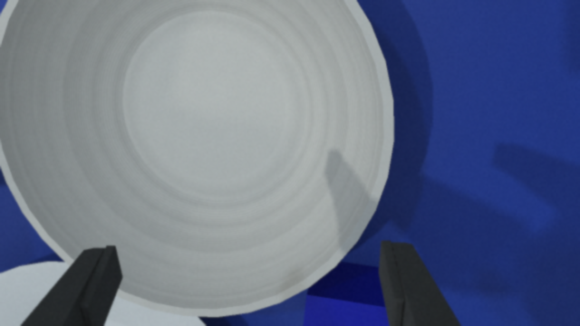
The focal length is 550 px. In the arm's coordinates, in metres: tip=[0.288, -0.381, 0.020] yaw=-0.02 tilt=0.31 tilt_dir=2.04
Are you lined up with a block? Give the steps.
Block: pixel (346, 298)
Going straight down, the gripper lands at: (312, 143)
Gap right in the picture ≈ 0.014 m
Gap up in the picture ≈ -0.051 m
Picture right, in the arm's axes = (cos(yaw), sin(yaw)) = (cos(-0.02), sin(-0.02)) = (1.000, -0.020)
Picture up, in the arm's axes = (-sin(yaw), cos(yaw)) = (0.020, 1.000)
Move = gap right × picture right + gap up × picture up = 0.014 × (1.000, -0.020) + (-0.051) × (0.020, 1.000) = (0.013, -0.051) m
New position = tip + move = (0.288, -0.381) + (0.013, -0.051) = (0.301, -0.432) m
Distance to move = √(0.013² + (-0.051)²) = 0.053 m
Lined up (within 0.02 m)? 0.053 ≥ 0.02, so no
